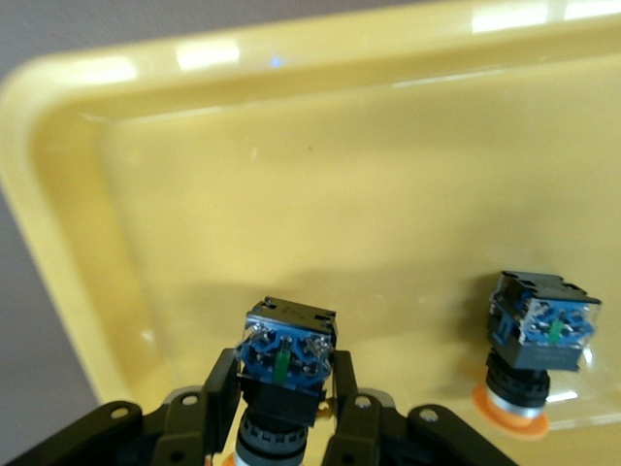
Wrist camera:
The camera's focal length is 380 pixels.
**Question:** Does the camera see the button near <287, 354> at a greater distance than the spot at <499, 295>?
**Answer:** No.

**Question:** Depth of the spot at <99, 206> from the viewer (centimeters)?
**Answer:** 16.7 centimeters, roughly.

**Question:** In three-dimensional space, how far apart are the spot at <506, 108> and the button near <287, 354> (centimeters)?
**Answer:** 14.2 centimeters

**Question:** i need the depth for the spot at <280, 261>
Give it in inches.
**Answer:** It's roughly 7.5 inches from the lens.

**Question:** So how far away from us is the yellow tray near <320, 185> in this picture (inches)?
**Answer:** It's 6.9 inches away.

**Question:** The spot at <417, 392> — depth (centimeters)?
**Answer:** I'd estimate 22.5 centimeters.

